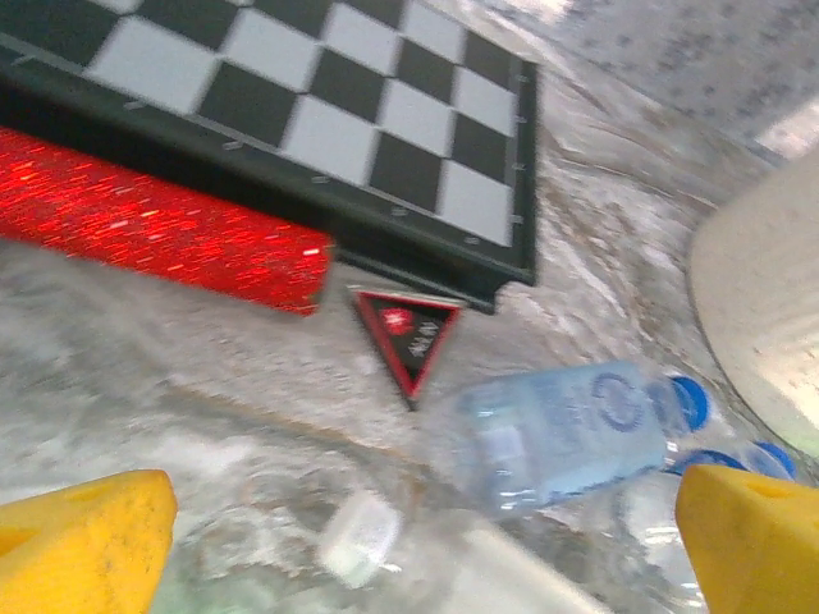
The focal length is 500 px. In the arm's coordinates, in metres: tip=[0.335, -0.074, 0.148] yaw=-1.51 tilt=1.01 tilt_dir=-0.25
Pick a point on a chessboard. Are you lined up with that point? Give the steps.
Chessboard: at (347, 104)
Spot straight below the gripper: (276, 537)
Offset right in the picture: about -0.002 m
Offset up in the picture: about 0.196 m
Picture right, in the arm's axes = (cos(yaw), sin(yaw)) = (cos(-1.51), sin(-1.51)) = (0.061, -0.998)
Picture up, in the arm's axes = (-sin(yaw), cos(yaw)) = (0.998, 0.061)
Move = offset right * picture right + offset up * picture up = -0.002 * (0.061, -0.998) + 0.196 * (0.998, 0.061) = (0.195, 0.014) m
Target = tip + move = (0.335, -0.074) + (0.195, 0.014) = (0.530, -0.060) m
Length of the move = sqrt(0.195^2 + 0.014^2) = 0.196 m
Lined up (within 0.02 m)? 0.196 >= 0.02, so no
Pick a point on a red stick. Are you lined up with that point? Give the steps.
Red stick: at (155, 236)
Spot straight below the gripper: (276, 537)
Offset right in the picture: about -0.068 m
Offset up in the picture: about 0.100 m
Picture right, in the arm's axes = (cos(yaw), sin(yaw)) = (cos(-1.51), sin(-1.51)) = (0.061, -0.998)
Picture up, in the arm's axes = (-sin(yaw), cos(yaw)) = (0.998, 0.061)
Move = offset right * picture right + offset up * picture up = -0.068 * (0.061, -0.998) + 0.100 * (0.998, 0.061) = (0.096, 0.074) m
Target = tip + move = (0.335, -0.074) + (0.096, 0.074) = (0.431, 0.000) m
Length of the move = sqrt(0.096^2 + 0.074^2) = 0.121 m
Lined up (within 0.02 m)? 0.121 >= 0.02, so no
